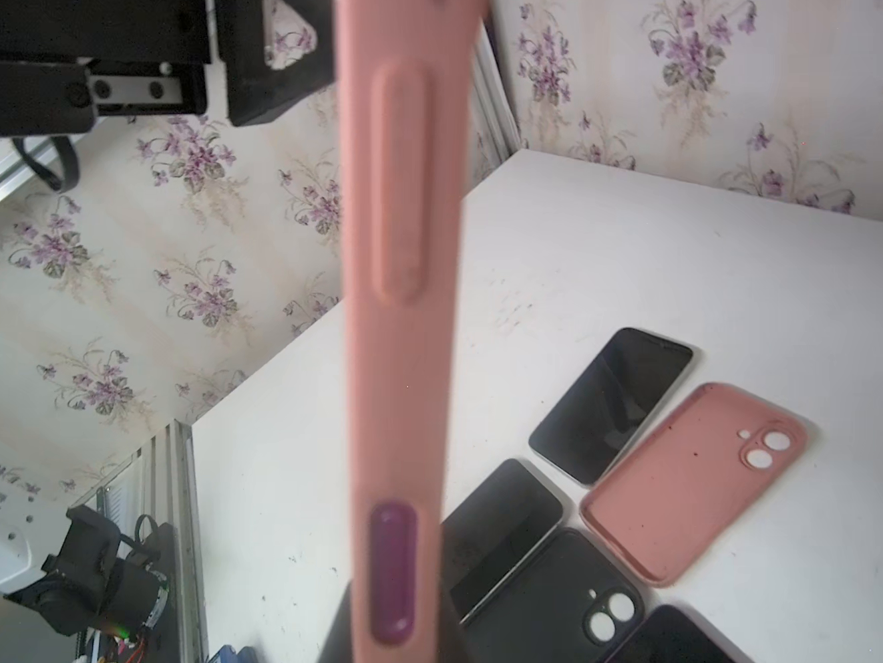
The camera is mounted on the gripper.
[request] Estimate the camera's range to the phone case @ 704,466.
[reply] about 0.332 m
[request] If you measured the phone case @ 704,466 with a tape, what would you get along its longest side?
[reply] about 0.155 m
